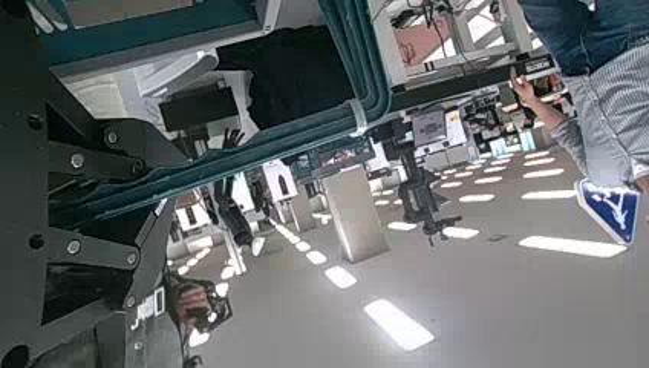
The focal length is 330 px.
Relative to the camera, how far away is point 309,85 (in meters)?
2.357

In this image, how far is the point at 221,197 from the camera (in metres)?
2.584

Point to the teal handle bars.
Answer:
[345, 62]

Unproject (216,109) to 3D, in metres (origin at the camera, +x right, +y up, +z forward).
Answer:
(-0.868, 0.619, 2.618)

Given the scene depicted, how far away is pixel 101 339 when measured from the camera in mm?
791

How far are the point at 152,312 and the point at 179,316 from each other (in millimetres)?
84

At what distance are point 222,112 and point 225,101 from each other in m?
0.092

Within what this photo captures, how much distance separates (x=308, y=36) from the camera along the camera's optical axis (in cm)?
235.3

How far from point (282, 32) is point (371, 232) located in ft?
15.409

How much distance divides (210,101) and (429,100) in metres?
1.674

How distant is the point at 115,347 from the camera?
790 millimetres

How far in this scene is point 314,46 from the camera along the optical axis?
2.368 metres

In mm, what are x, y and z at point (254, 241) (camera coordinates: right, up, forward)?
(-593, -444, 2750)

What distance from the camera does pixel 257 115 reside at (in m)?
3.174

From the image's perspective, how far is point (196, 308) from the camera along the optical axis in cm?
99.8
